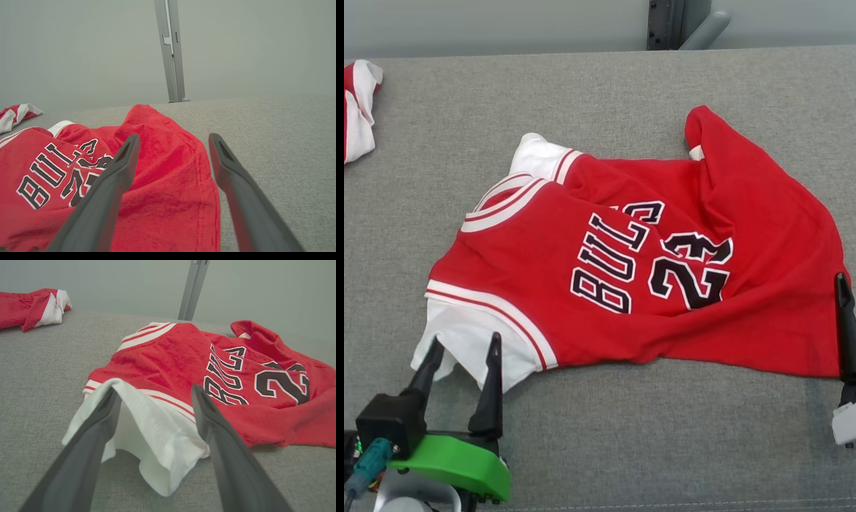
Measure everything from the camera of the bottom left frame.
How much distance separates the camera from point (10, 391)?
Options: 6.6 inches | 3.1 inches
6.6 inches
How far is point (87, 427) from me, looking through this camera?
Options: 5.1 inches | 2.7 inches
2.7 inches
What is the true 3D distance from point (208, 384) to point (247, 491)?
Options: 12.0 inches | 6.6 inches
6.6 inches
